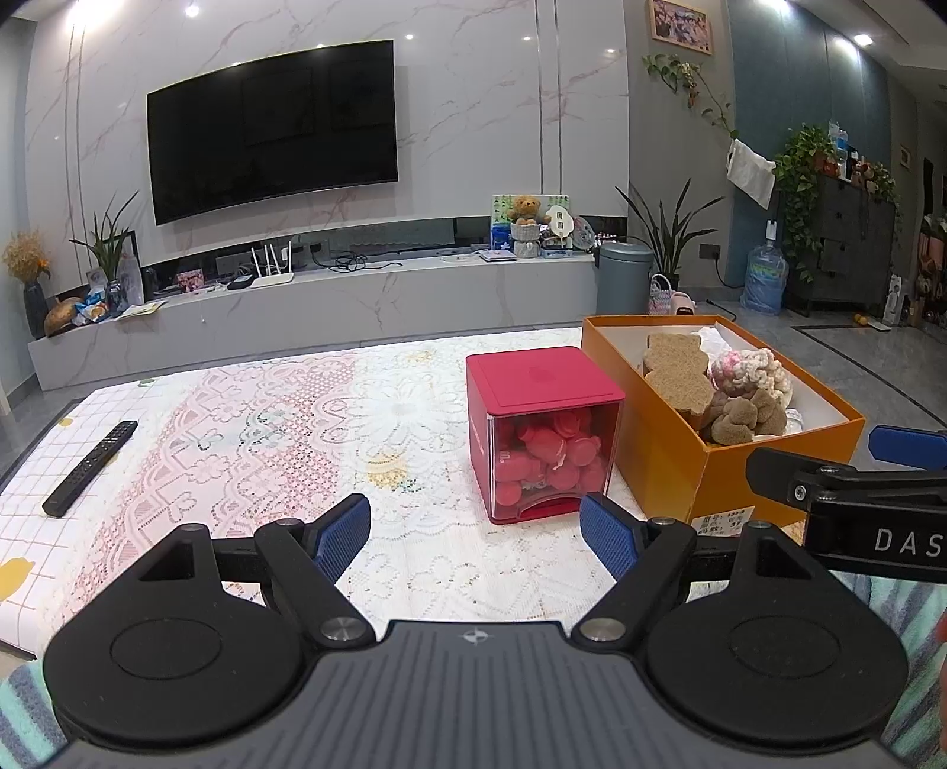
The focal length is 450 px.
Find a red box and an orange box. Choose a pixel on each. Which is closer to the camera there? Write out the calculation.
Red box: pixel (544, 412), depth ≈ 34.2 cm
Orange box: pixel (685, 479), depth ≈ 30.9 cm
Comparison: 30.9 < 34.2
Closer: orange box
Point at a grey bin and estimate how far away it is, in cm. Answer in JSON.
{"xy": [622, 265], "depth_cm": 174.8}
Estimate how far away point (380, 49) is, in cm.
143.6
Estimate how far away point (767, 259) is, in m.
2.132
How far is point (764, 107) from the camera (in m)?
1.854
